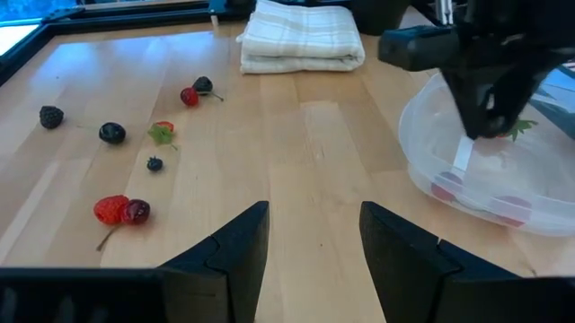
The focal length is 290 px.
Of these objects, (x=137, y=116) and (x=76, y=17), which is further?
(x=76, y=17)

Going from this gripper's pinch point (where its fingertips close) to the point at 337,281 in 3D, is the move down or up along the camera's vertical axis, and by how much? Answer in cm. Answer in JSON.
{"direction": "down", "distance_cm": 6.6}

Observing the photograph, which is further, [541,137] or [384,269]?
[541,137]

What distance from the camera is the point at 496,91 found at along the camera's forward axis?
0.246 m

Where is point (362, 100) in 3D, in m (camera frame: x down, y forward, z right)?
(-0.081, 0.367, 0.091)

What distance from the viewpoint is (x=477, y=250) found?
224 mm

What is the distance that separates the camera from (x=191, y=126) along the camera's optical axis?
342 millimetres

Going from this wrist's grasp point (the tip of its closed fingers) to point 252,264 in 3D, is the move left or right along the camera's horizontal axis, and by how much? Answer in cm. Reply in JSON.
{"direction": "left", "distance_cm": 2.1}

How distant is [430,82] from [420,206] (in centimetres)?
13.9

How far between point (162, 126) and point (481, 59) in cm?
29.9

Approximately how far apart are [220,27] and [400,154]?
0.426m

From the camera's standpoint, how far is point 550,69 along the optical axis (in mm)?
217

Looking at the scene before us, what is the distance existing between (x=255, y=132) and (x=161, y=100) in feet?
0.487

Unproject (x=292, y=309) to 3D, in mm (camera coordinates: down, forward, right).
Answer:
(100, 199, 2)

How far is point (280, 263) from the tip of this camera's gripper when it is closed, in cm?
12.8

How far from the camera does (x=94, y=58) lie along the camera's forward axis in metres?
0.473

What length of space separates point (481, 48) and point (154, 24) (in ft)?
1.850

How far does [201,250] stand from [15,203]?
313 mm

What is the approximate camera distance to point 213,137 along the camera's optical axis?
32.7cm

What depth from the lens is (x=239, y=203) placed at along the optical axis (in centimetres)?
26.4

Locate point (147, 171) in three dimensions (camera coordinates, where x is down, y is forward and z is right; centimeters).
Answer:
(0.7, 29.4, -14.5)

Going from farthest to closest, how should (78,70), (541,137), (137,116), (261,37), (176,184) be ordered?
(78,70) > (261,37) > (137,116) > (541,137) > (176,184)

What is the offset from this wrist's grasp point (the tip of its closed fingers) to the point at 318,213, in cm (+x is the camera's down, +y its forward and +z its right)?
(2.4, 14.3, 1.4)

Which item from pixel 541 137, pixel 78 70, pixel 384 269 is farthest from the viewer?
pixel 78 70

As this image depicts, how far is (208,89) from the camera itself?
38.3 cm

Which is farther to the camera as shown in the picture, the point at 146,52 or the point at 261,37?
the point at 146,52

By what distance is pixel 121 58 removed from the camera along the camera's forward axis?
47.0cm
